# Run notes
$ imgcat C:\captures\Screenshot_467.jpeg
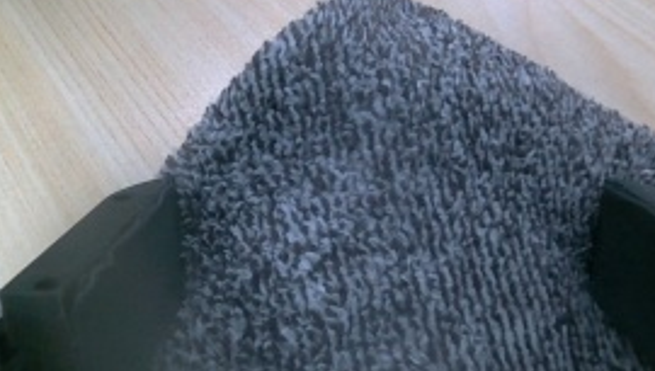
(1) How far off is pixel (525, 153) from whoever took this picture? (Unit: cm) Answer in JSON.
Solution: {"estimate_cm": 8.5}
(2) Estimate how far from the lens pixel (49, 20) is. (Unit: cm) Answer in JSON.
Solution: {"estimate_cm": 14.3}
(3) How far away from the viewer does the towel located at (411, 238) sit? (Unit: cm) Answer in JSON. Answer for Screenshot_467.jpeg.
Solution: {"estimate_cm": 8.2}
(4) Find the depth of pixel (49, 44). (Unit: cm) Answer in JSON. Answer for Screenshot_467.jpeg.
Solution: {"estimate_cm": 14.0}
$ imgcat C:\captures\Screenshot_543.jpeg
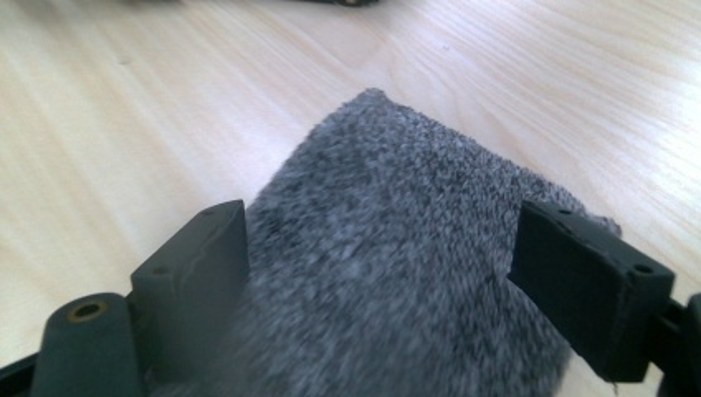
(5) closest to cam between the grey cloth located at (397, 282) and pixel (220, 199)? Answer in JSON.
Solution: {"estimate": "grey cloth located at (397, 282)"}
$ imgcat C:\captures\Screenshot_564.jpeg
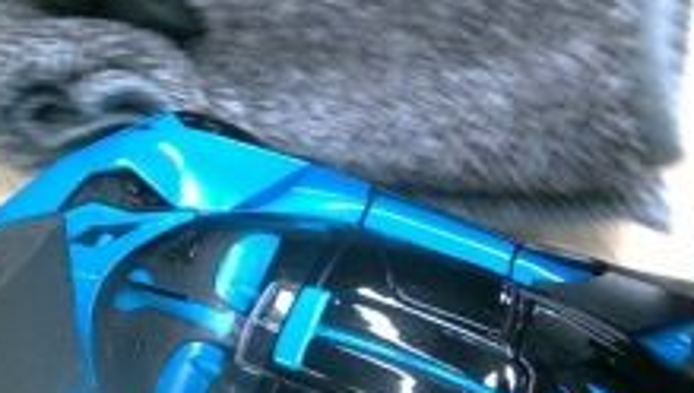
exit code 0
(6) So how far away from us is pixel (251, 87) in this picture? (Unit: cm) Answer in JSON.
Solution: {"estimate_cm": 13.1}
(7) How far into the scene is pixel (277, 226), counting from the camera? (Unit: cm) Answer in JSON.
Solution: {"estimate_cm": 10.3}
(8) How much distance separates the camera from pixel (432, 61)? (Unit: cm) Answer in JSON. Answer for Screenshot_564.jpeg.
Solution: {"estimate_cm": 12.1}
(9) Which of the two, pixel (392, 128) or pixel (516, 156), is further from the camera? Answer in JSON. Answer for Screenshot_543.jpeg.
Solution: {"estimate": "pixel (516, 156)"}
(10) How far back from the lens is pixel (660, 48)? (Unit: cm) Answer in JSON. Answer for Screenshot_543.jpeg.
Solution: {"estimate_cm": 19.3}
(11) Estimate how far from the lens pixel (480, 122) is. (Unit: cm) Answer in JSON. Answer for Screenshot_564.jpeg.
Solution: {"estimate_cm": 11.9}
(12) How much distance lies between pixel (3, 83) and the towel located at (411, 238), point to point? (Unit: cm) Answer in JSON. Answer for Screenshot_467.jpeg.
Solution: {"estimate_cm": 11.3}
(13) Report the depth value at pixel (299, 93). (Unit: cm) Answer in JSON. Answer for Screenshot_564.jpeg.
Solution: {"estimate_cm": 12.8}
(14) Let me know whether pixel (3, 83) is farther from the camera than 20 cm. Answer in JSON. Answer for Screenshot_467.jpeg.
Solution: {"estimate": false}
